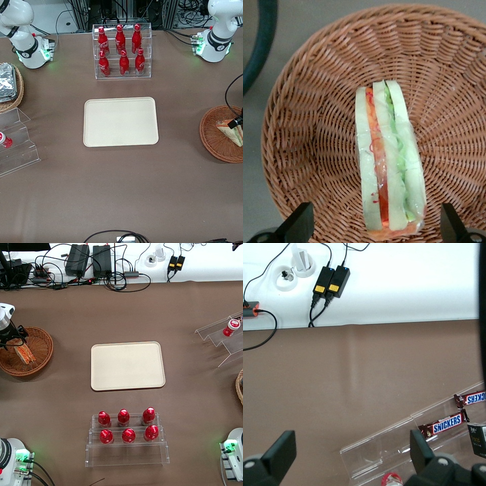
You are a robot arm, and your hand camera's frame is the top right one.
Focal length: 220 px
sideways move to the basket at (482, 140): 11.4 cm to the right.
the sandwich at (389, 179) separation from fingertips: 2.2 cm.
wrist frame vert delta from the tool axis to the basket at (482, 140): 3.4 cm up.
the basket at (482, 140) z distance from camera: 24.8 cm.
